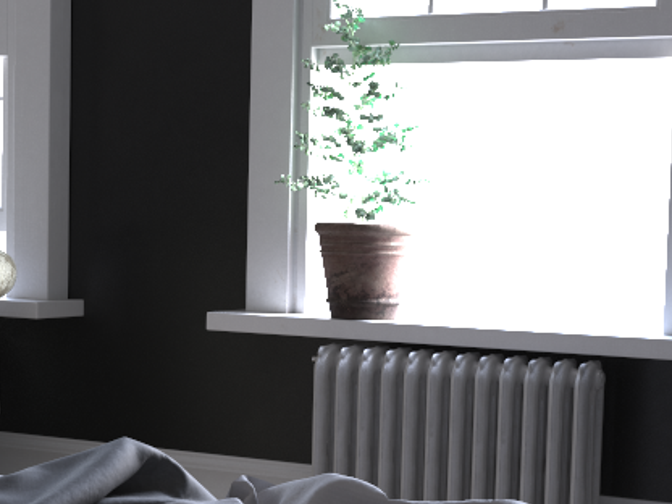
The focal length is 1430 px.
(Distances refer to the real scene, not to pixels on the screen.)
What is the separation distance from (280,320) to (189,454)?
33.8 inches

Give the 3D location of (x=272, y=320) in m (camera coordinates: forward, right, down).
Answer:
(5.22, -0.23, 0.25)

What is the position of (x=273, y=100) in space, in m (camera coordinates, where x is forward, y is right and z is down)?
(5.40, -0.23, -0.56)

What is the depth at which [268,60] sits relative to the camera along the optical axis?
5409mm

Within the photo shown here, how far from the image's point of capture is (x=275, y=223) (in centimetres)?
540

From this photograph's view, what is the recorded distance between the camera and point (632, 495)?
490 cm

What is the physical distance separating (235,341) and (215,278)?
0.86 feet

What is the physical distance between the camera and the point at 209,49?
5.69 meters

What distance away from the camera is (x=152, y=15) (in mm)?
5811

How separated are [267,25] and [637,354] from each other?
1.88m

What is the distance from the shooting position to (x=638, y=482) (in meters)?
4.89

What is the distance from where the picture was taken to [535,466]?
4.70 m

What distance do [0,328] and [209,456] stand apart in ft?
3.77

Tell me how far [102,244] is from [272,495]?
11.6 ft

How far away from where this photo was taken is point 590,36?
16.0ft

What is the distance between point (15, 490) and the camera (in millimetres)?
2486

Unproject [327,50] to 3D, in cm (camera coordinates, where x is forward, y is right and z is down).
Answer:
(539, -3, -74)
